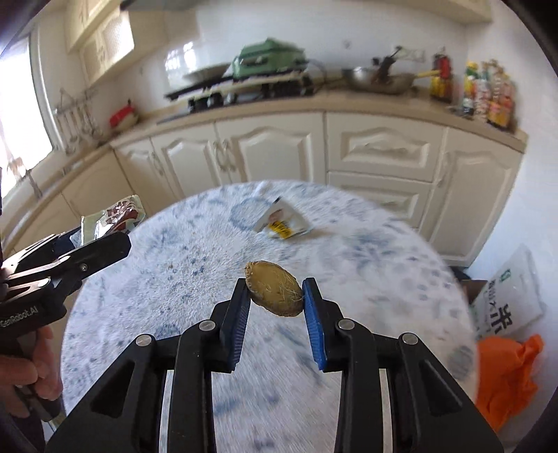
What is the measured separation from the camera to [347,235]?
0.259 metres

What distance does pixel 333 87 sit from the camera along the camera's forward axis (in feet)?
2.411

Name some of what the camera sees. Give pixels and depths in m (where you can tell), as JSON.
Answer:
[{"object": "orange bag", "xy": [506, 376]}, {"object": "table", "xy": [167, 279], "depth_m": 0.254}, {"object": "wok", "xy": [380, 82], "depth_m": 0.555}, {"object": "packet", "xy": [120, 213]}, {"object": "white printed sack", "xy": [506, 307]}]

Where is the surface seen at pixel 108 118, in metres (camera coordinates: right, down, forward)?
(-1.370, -0.918, 1.220)

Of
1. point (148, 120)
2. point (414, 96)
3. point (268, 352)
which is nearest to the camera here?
point (268, 352)

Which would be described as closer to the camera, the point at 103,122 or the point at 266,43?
the point at 266,43

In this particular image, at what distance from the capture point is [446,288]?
17.4 cm

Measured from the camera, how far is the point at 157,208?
1201 mm

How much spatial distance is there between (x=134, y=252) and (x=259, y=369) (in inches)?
10.87

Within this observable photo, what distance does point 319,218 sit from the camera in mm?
291

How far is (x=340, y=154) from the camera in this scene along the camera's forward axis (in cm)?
65.1

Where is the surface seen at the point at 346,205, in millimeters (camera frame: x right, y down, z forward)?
(106, -34, 301)

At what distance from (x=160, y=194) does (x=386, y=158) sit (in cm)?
111.5

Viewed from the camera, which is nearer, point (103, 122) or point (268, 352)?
point (268, 352)

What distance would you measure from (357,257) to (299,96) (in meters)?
0.616

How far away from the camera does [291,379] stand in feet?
0.489

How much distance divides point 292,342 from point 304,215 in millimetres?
175

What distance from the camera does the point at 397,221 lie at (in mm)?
260
